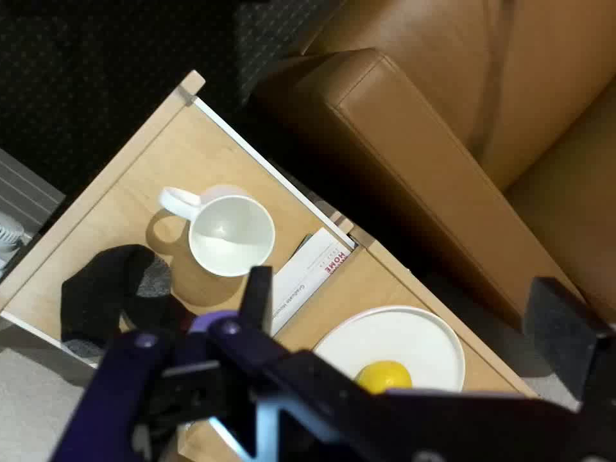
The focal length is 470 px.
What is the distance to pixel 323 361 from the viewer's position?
0.095 metres

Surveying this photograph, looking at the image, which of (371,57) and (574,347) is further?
(371,57)

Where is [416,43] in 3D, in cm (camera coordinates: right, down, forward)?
(19.2, -33.1, 82.7)

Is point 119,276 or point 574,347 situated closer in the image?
point 574,347

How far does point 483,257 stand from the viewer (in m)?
0.691

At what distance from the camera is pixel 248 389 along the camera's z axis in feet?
0.335

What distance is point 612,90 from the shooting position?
960 mm

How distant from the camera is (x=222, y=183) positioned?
0.574m

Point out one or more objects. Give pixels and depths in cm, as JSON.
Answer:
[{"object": "plate", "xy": [415, 333], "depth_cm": 64.2}, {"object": "leaflet", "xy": [305, 276], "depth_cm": 62.5}, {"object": "white mug", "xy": [232, 236], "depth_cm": 57.1}, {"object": "yellow fruit", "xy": [384, 375], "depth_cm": 62.0}]

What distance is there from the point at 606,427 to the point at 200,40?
4.116 ft

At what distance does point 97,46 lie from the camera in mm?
1136

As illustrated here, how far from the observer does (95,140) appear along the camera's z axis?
119.4 centimetres

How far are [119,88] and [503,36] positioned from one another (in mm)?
881

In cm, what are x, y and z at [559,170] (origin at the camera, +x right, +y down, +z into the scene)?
(51.3, -12.4, 94.9)

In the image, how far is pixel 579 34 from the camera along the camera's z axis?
35.50 inches

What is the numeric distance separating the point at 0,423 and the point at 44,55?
0.862 meters

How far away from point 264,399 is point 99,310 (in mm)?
519

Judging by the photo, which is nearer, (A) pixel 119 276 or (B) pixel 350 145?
(A) pixel 119 276
